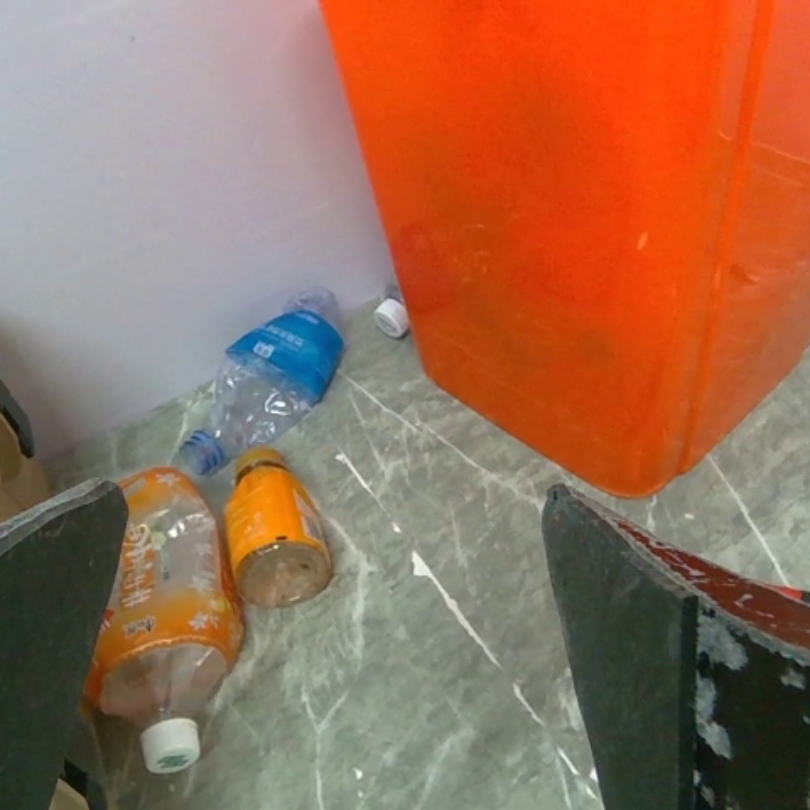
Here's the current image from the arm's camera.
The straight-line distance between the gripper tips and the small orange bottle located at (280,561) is 32.6 cm.
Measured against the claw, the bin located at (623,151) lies right.
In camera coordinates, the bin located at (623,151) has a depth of 31.3 cm.
